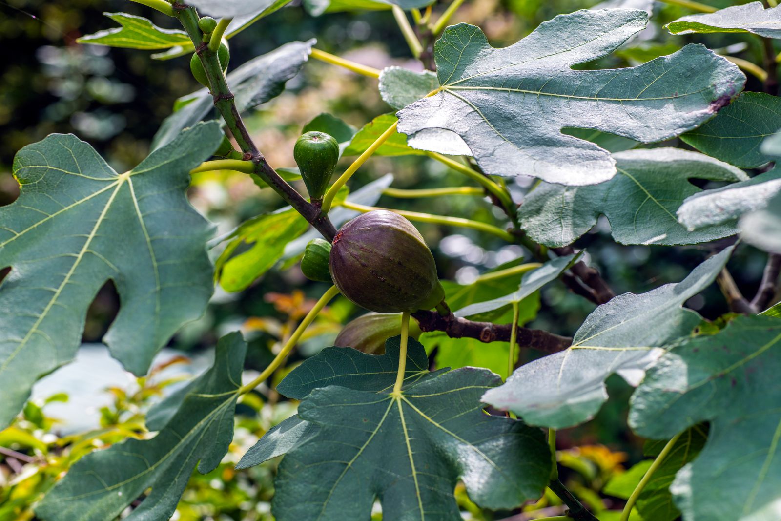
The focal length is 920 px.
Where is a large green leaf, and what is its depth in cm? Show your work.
Position in the image: (564, 96)
Edges: (398, 114), (744, 79)
Size in pixels = √((744 - 398)² + (114 - 79)²) = 348 px
True size ≈ 14.5 cm
Distance = focal length × true size / size in pixels = 920 × 14.5 / 348 = 38.3 cm
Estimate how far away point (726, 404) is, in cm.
30.4
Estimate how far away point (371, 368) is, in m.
0.397
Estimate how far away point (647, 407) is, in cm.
30.5
